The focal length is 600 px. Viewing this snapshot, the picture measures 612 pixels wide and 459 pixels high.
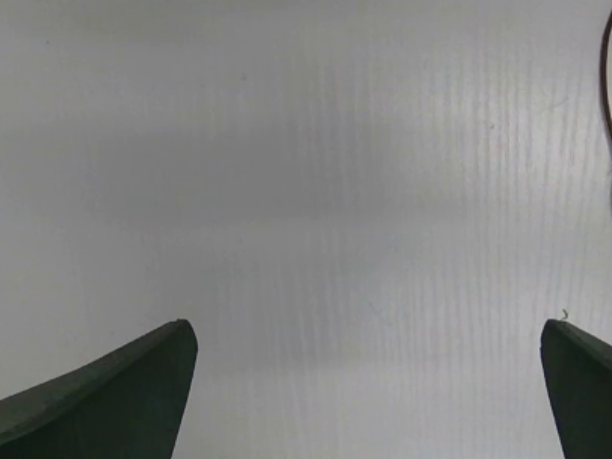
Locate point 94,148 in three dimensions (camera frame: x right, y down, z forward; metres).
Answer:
(-0.080, -0.031, 0.239)

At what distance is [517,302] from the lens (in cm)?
23.4

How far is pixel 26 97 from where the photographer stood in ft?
0.782

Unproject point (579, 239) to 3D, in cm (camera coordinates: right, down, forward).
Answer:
(10.9, 0.4, 22.6)

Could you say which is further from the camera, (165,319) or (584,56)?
(165,319)

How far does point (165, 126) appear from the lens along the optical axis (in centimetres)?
23.5

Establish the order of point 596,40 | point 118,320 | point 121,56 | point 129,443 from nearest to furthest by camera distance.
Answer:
1. point 129,443
2. point 596,40
3. point 121,56
4. point 118,320

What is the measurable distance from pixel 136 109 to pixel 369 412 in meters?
0.155

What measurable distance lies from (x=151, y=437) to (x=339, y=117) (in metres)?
0.141

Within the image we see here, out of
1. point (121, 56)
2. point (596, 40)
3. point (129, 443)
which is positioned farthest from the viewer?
point (121, 56)

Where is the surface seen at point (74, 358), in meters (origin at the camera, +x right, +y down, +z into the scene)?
(-0.097, 0.055, 0.259)

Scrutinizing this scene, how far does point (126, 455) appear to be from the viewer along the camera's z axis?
112mm

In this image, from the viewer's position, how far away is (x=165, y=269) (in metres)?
0.247

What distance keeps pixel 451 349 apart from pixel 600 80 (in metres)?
0.120

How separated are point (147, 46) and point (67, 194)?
66mm

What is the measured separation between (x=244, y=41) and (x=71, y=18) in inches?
2.49

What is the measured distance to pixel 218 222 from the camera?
0.789 feet

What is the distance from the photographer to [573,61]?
0.701 ft

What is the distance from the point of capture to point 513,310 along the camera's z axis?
235mm

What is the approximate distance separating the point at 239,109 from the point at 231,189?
3.1 cm

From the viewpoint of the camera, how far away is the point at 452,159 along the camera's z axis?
0.226m

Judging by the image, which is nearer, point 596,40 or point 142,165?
point 596,40

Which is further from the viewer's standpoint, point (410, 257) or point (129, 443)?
point (410, 257)
